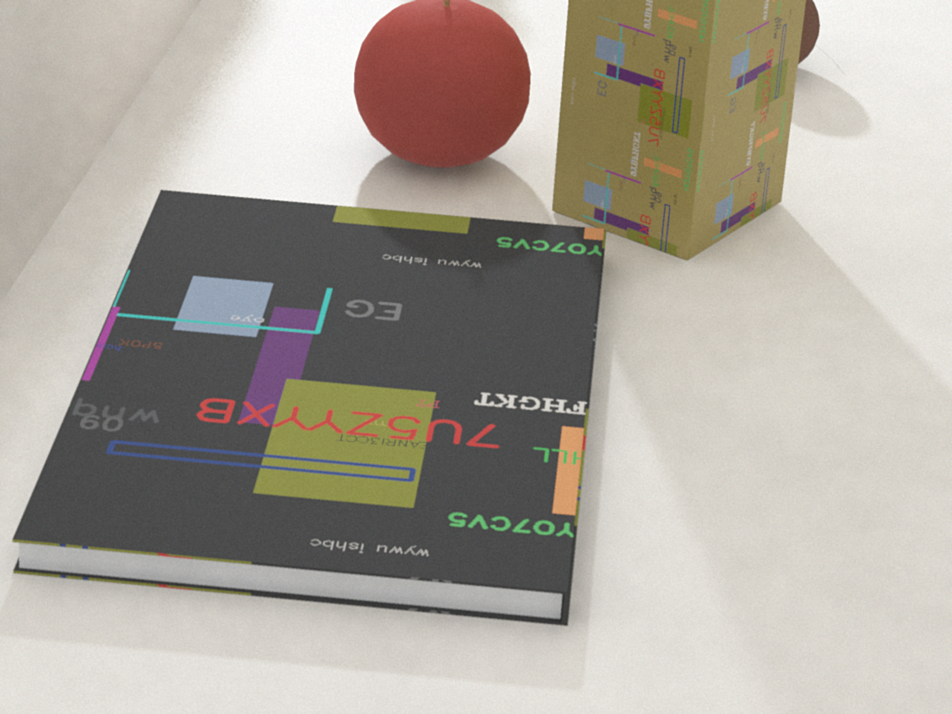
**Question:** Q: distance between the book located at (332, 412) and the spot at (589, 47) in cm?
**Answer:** about 20.5 centimeters

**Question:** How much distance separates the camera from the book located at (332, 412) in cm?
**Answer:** about 92.4 centimeters

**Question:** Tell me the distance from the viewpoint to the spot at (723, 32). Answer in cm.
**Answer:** about 102.4 centimeters

